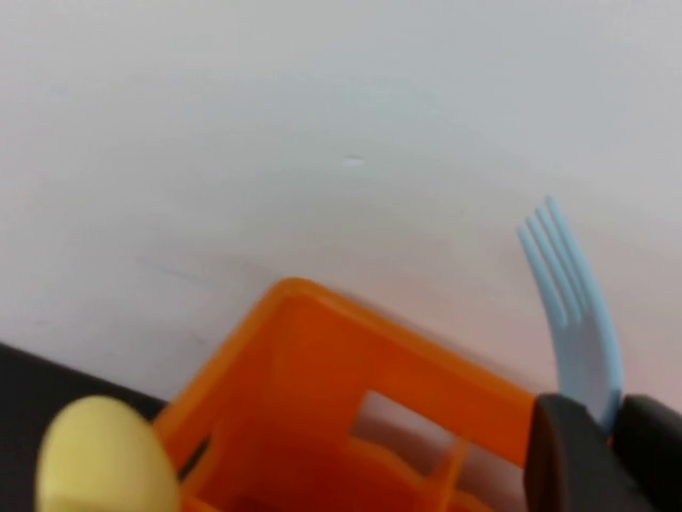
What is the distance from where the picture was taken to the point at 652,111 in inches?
6.92

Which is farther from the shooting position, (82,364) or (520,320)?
(82,364)

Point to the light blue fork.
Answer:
(570, 289)

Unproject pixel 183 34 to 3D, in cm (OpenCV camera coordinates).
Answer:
(-4.6, -7.0, 19.3)

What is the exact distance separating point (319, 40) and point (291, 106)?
0.074 ft

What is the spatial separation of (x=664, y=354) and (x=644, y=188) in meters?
0.069

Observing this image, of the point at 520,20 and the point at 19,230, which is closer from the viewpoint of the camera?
the point at 520,20

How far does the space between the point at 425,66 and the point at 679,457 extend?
0.401 ft

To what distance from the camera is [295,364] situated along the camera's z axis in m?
0.226

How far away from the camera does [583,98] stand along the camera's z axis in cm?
17.7

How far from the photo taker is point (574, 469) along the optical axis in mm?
89

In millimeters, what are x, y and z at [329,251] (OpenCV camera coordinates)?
(-3, -7, 228)

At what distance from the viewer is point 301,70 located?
0.625ft

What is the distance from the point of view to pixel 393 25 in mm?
176

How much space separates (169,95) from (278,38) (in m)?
0.043

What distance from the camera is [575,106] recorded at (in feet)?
0.585

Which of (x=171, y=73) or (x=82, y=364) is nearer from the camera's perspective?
(x=171, y=73)

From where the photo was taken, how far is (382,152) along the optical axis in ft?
0.654
